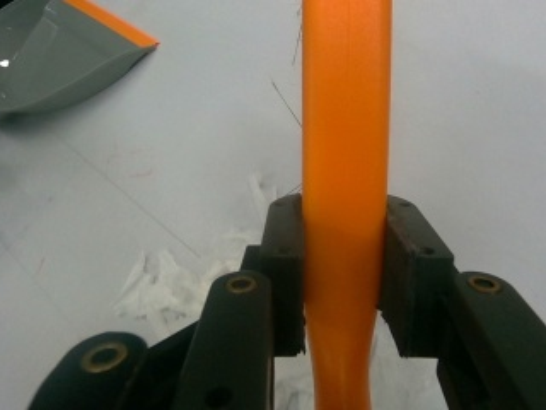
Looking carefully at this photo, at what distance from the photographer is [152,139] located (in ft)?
1.023

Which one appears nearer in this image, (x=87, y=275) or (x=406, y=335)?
(x=406, y=335)

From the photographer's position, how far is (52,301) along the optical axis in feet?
0.924

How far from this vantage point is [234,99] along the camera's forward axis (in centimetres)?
29.9

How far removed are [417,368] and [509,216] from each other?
3.96 inches

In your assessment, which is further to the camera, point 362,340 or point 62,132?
point 62,132

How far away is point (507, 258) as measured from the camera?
0.194m

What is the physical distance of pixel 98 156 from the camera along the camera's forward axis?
0.324m

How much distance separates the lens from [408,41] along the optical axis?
267 mm

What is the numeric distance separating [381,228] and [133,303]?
21.6cm

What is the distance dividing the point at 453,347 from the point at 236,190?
210 mm

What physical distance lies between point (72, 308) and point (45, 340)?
27 mm

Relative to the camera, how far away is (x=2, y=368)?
0.273m

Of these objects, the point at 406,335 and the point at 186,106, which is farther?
the point at 186,106

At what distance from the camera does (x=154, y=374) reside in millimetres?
64

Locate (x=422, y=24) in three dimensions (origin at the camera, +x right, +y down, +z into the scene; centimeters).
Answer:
(11.3, -13.6, 27.0)

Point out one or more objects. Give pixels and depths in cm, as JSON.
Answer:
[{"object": "orange brush handle", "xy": [347, 128], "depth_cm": 8.6}]

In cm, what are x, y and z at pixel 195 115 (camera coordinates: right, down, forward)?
(-6.2, -7.2, 30.6)
